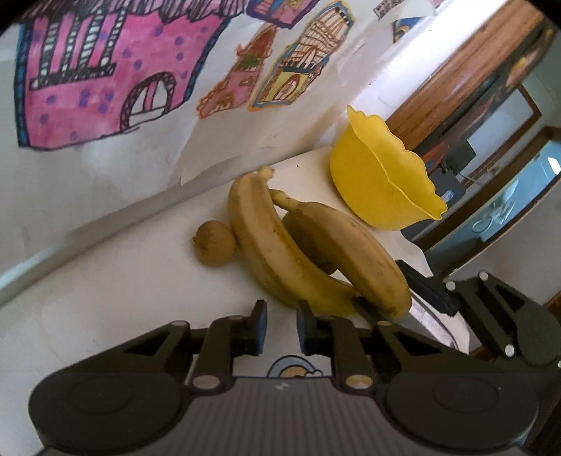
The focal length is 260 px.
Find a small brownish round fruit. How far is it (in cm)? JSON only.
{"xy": [215, 244], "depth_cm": 16.0}
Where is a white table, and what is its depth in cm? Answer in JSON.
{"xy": [116, 291], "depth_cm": 11.5}
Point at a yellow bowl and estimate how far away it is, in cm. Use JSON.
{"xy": [382, 186], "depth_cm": 29.7}
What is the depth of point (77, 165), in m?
0.068
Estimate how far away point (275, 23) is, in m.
0.092
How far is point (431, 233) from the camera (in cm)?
212.6
